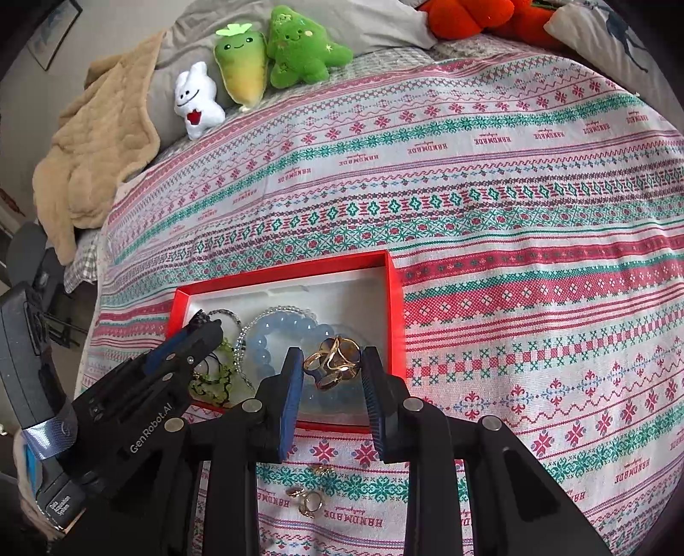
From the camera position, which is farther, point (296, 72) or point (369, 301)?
point (296, 72)

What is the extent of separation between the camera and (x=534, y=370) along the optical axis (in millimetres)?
120

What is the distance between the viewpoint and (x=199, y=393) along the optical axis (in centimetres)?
15.4

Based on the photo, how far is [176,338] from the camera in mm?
174

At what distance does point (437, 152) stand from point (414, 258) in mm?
123

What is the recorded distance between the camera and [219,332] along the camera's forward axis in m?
0.175

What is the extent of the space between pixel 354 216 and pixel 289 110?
0.208 m

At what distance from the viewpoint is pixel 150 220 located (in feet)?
1.241

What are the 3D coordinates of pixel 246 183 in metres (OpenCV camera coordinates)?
(-0.110, -0.132, 0.298)

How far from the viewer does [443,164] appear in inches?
8.33

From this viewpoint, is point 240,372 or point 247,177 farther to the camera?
point 247,177

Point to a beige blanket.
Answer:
[94,149]

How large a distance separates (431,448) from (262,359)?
12.2 centimetres

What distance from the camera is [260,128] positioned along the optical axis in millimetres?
304

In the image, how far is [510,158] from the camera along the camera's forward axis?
0.607ft

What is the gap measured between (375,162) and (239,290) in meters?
0.174

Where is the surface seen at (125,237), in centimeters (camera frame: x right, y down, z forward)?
(-44.6, -11.1, 42.3)

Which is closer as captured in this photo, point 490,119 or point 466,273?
point 466,273
